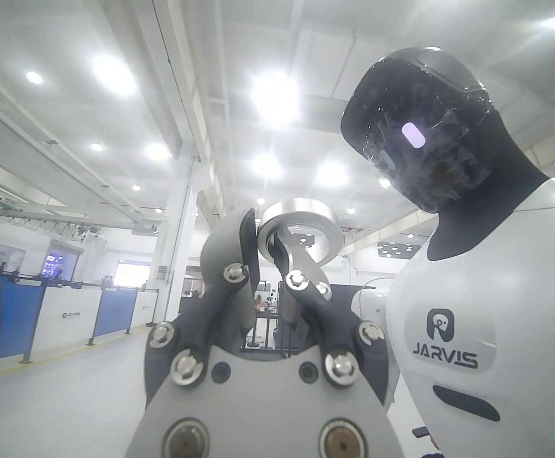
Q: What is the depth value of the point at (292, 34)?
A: About 3.344 m.
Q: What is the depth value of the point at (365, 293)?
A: About 0.432 m.
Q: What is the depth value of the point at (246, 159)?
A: About 6.186 m.
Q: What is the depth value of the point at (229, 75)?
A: About 4.129 m.
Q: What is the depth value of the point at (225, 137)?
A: About 5.548 m.
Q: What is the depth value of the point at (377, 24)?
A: About 3.054 m.
